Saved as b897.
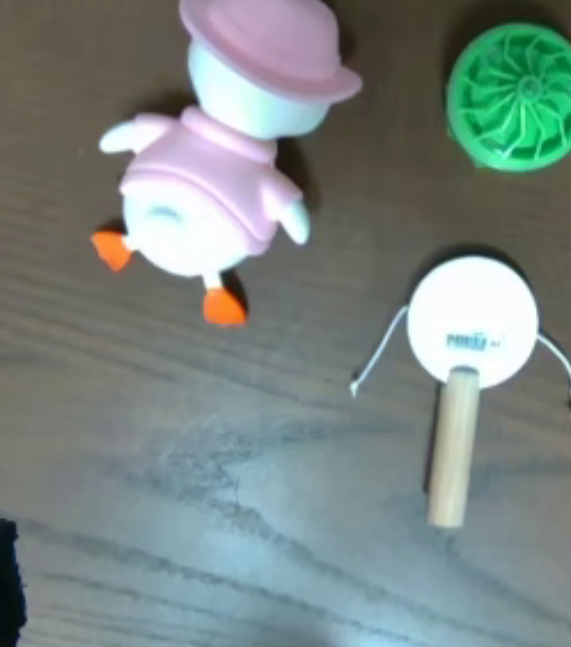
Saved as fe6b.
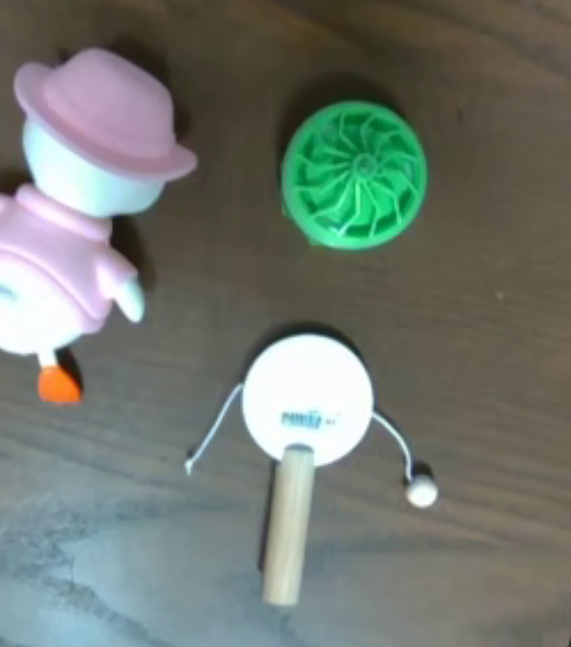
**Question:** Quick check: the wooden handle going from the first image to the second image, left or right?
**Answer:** left

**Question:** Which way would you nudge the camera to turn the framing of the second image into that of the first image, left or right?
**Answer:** left

